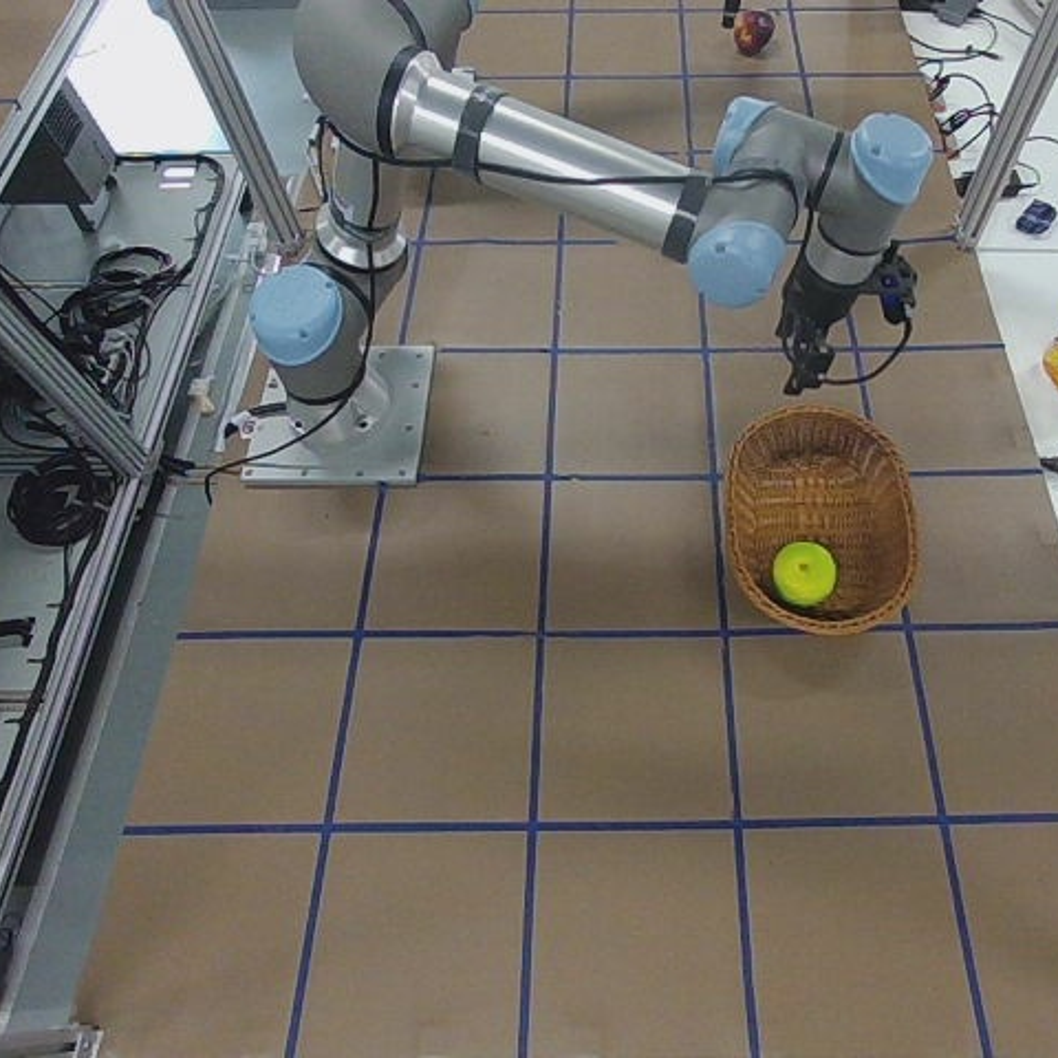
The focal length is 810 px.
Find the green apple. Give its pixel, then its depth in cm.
(805, 574), 101.0 cm
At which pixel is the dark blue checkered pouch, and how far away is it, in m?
(1037, 217), 1.520 m
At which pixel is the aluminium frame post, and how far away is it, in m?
(1054, 47), 1.102 m
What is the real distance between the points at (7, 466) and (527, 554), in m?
1.615
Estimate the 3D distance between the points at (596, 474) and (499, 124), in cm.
56.6
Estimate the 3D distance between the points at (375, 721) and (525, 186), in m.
0.657
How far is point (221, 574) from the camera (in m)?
1.112
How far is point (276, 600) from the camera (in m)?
1.088
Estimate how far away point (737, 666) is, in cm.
103.9
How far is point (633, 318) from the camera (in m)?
1.335
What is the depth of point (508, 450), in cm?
121.0
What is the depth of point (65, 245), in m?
2.343
